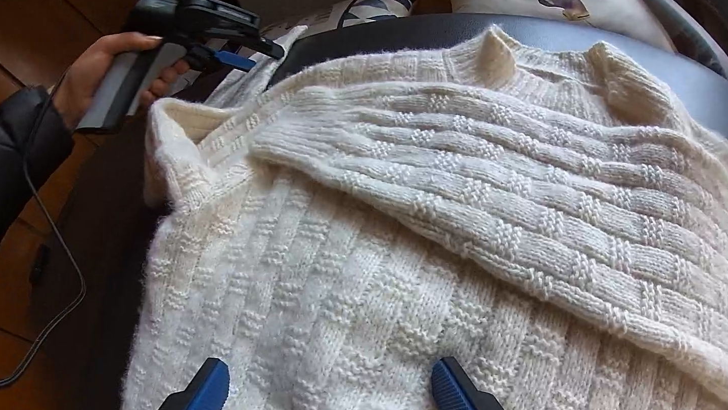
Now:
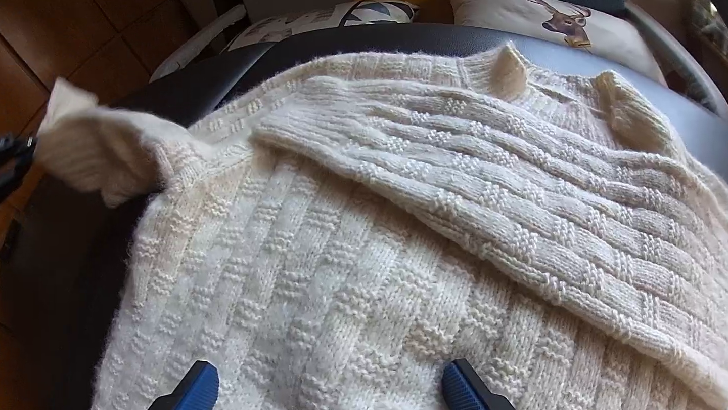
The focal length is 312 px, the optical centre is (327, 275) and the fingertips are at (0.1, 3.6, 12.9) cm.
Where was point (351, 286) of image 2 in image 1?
[336, 293]
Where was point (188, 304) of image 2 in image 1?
[200, 318]
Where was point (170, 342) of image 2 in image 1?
[185, 352]
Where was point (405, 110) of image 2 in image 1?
[389, 112]
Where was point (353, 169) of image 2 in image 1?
[338, 179]
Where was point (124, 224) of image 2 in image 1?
[139, 246]
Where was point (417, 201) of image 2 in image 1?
[397, 206]
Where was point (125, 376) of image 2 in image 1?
[148, 385]
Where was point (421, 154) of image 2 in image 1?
[404, 156]
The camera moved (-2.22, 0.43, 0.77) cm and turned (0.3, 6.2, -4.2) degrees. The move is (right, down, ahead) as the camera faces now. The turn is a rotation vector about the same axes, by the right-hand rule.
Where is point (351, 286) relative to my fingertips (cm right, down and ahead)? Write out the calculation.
In image 1: (336, 293)
Lens distortion: small
Corrected for the turn = (336, 293) rotated by (-0.3, -6.2, 4.2) degrees = (301, 294)
Shift in x = 301 - 351 = -50 px
Pixels from centre = 301 - 327 = -26 px
Depth = (focal length · move right - pixels from centre · move ahead) / shift = (312 · (-2.22) - (-26) · 0.77) / (-50) = (-692.64 - (-20.02)) / (-50) = -672.62 / (-50) = 13.5 cm
Right of the camera = (x - centre x) · depth / focal length = (351 - 327) · 13.5 / 312 = 1.0 cm
Down from the camera = (y - centre y) · depth / focal length = (286 - 275) · 13.5 / 312 = 0.5 cm
From the fingertips = (right, down, depth) - fingertips = (1.0, 0.5, 13.5) - (0.1, 3.6, 12.9) = (0.9, -3.1, 0.6) cm
Is that point where the fingertips would close? no
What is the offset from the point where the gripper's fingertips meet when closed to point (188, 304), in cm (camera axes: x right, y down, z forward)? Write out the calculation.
In image 1: (200, 318)
Lens distortion: small
Corrected for the turn = (200, 318) rotated by (-0.3, -6.2, 4.2) degrees = (155, 311)
Shift in x = 155 - 188 = -33 px
Pixels from centre = 155 - 327 = -172 px
Depth = (focal length · move right - pixels from centre · move ahead) / shift = (312 · (-2.22) - (-172) · 0.77) / (-33) = (-692.64 - (-132.44)) / (-33) = -560.2 / (-33) = 17.0 cm
Right of the camera ≈ -8.1 cm
Down from the camera ≈ 1.7 cm
From the fingertips = (right, down, depth) - fingertips = (-8.1, 1.7, 17.0) - (0.1, 3.6, 12.9) = (-8.2, -1.9, 4.1) cm
Is that point where the fingertips would close? no
